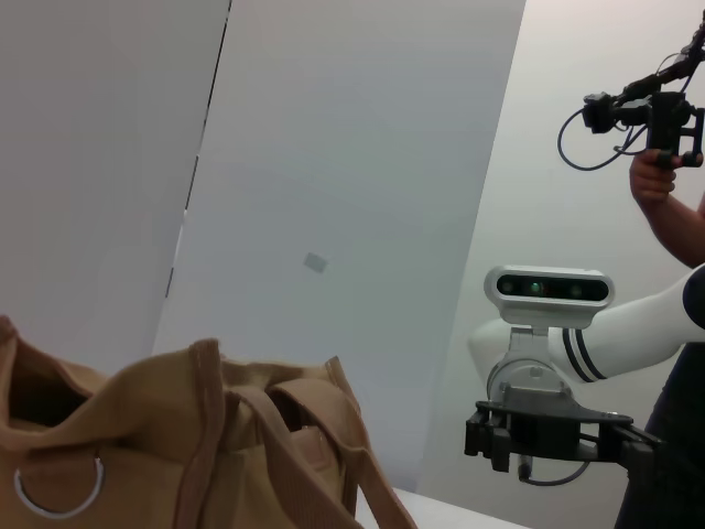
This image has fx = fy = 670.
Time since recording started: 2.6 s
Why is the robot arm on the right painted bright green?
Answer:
It isn't green; it's white with black stripes.
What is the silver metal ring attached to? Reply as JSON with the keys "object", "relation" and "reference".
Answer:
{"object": "silver metal ring", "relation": "on", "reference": "tan bag"}
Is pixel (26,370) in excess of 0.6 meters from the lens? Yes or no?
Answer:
No
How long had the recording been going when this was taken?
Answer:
The recording had been going for 2.6 seconds.
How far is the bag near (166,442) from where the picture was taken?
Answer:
About 0.28 meters
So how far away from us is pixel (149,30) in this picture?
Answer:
About 0.78 meters
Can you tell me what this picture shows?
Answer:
A tan bag sits in front of pale panels, with a white robot arm carrying a camera and a person's hand holding a black device on the right.
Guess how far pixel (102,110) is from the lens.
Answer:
About 0.73 meters
